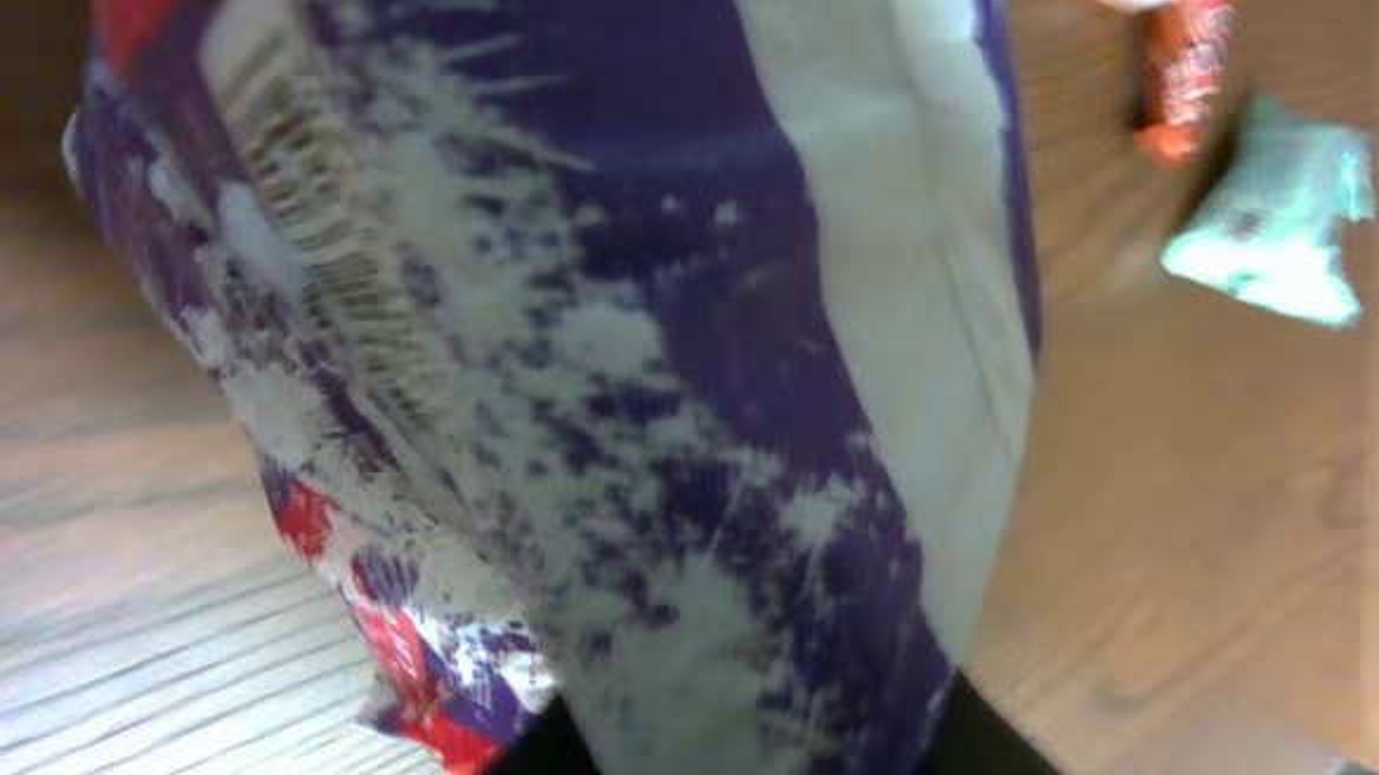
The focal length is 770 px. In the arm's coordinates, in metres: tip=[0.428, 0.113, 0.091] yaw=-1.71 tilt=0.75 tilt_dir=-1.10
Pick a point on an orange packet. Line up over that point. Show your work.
Orange packet: at (1188, 22)
Going straight down, the gripper lands at: (483, 487)
Offset right in the picture ≈ 0.288 m
Offset up in the picture ≈ 0.167 m
Picture right, in the arm's axes = (cos(yaw), sin(yaw)) = (cos(-1.71), sin(-1.71)) = (-0.139, -0.990)
Picture up, in the arm's axes = (-sin(yaw), cos(yaw)) = (0.990, -0.139)
Move = offset right * picture right + offset up * picture up = 0.288 * (-0.139, -0.990) + 0.167 * (0.990, -0.139) = (0.125, -0.308) m
Target = tip + move = (0.428, 0.113) + (0.125, -0.308) = (0.553, -0.195) m
Length of the move = sqrt(0.125^2 + (-0.308)^2) = 0.332 m
Already lined up (within 0.02 m)? 0.332 >= 0.02, so no
